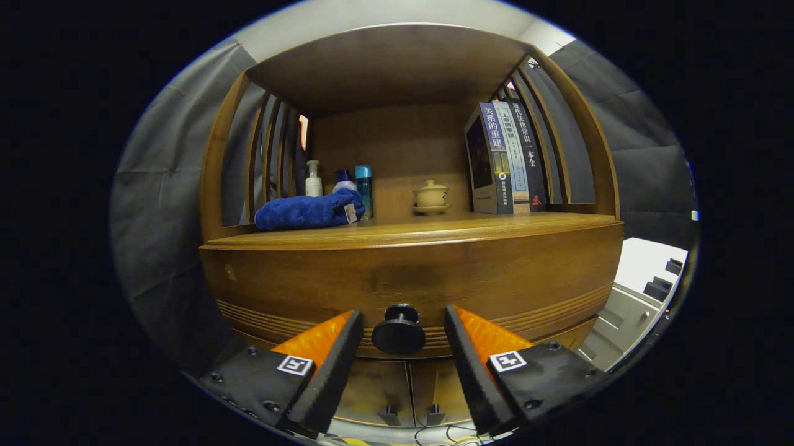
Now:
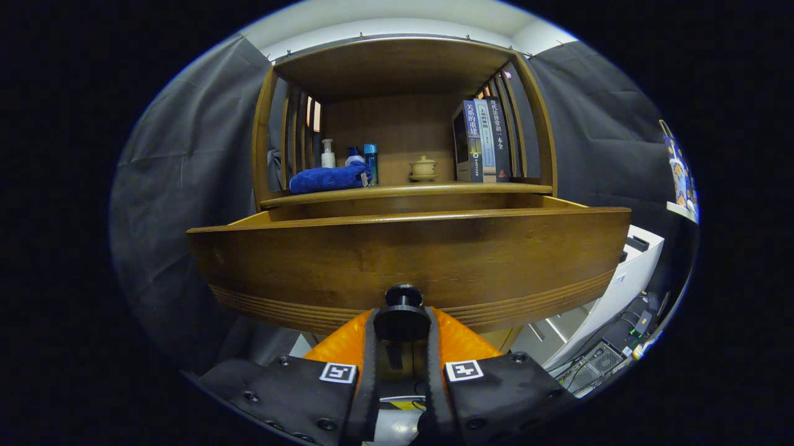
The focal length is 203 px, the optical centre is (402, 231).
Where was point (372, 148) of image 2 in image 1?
[365, 172]
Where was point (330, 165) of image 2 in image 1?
[315, 193]
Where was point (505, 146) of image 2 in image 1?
[537, 162]
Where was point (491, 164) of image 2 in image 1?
[523, 188]
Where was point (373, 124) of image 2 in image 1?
[369, 141]
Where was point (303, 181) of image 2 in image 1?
[268, 215]
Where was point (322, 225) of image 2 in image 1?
moved
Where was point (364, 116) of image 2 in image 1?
[358, 132]
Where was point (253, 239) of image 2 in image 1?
moved
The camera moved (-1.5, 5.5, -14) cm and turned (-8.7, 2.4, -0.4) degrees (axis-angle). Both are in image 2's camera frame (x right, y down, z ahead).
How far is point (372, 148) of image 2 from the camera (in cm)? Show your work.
In image 1: (365, 172)
Lens distortion: too large to triangulate
Depth by eye: about 58.9 cm
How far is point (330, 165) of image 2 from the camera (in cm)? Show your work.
In image 1: (315, 193)
Lens distortion: too large to triangulate
Depth by eye: about 61.0 cm
